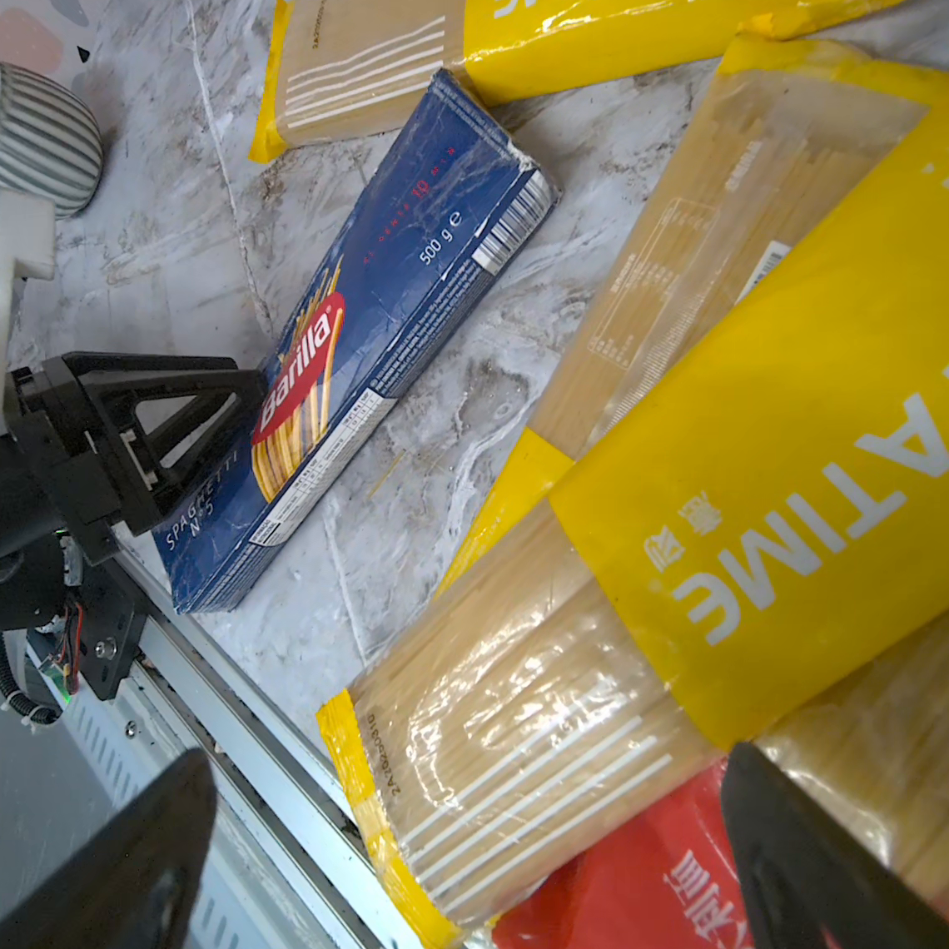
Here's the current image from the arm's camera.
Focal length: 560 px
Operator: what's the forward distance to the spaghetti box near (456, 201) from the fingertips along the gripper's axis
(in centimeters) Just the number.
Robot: 18.2
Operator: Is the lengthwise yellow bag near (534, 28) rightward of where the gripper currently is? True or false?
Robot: True
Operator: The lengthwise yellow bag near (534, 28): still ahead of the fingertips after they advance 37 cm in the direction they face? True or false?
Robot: False
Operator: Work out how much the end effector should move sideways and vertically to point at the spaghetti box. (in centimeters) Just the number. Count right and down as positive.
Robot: (-0.2, -7.2)
